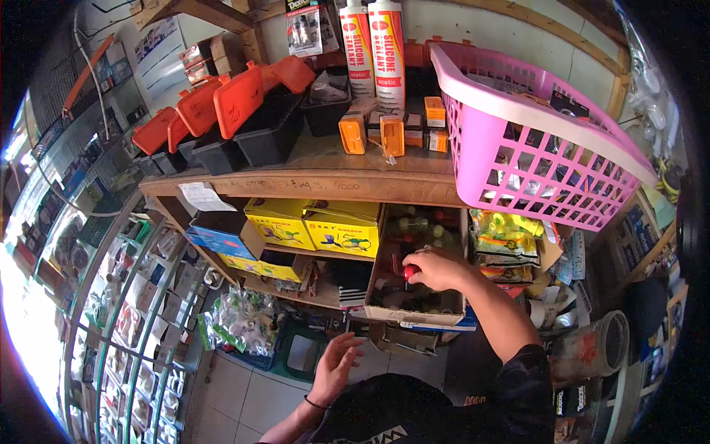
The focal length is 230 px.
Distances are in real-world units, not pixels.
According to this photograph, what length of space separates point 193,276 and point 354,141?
1328mm

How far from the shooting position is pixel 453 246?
1.586ft

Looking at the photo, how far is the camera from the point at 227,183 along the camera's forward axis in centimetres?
34.5

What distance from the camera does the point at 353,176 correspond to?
0.297 meters

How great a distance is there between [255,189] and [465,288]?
0.366 metres

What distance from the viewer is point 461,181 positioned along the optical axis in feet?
0.730

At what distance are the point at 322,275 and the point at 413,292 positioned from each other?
375 millimetres

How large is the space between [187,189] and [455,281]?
52.5cm

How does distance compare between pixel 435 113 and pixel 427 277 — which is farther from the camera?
pixel 427 277

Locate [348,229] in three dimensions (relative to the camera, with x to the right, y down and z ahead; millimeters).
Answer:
(3, 7, 454)

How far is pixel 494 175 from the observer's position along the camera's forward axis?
7.48 inches

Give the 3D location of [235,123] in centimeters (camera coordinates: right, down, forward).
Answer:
(-16.2, -15.0, 28.0)

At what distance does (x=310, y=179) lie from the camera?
31.3 centimetres

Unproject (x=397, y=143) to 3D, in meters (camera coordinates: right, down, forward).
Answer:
(0.069, -0.111, 0.285)

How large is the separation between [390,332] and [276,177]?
1006mm

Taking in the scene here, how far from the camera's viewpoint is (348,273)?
2.301 ft

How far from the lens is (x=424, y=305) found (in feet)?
1.382

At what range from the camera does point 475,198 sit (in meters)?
0.215

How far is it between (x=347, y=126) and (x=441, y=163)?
13.9 centimetres
